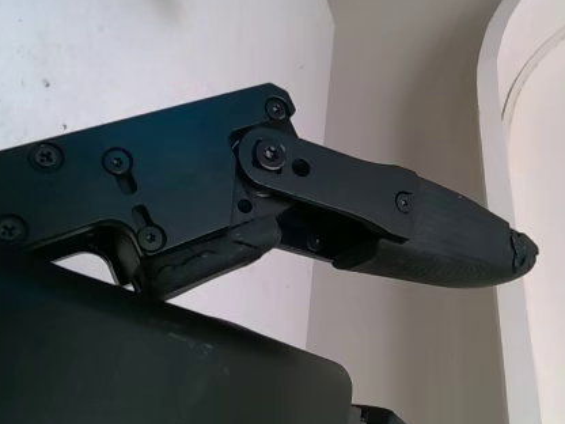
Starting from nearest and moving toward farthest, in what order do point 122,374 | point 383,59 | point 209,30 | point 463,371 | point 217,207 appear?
point 122,374 → point 217,207 → point 209,30 → point 463,371 → point 383,59

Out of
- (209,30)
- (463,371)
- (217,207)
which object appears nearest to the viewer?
(217,207)

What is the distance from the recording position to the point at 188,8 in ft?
1.618

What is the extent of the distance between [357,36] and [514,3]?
0.299 meters

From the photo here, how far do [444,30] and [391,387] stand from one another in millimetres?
690

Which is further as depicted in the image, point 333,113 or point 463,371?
point 333,113

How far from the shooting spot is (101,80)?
36.3 centimetres

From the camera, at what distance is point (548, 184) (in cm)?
86.6

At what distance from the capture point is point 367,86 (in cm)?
102.0

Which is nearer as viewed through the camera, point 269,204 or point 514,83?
point 269,204

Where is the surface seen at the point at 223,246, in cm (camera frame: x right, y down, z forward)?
(-0.9, 0.6, 8.7)

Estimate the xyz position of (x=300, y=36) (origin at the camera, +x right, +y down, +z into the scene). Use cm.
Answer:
(2.9, -27.6, 85.0)

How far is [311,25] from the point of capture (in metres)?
0.923

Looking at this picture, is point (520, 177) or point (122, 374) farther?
point (520, 177)

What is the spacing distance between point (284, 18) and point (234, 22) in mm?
198

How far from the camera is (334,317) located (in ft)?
2.660

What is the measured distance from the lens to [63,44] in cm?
33.0

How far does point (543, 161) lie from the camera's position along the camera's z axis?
2.912 feet

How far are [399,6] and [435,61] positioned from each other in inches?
6.62

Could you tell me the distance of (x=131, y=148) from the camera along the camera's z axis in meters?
0.083

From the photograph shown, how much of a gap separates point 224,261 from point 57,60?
0.286m

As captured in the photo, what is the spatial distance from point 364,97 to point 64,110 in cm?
75.5

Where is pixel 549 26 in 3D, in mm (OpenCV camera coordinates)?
(493, -343, 974)
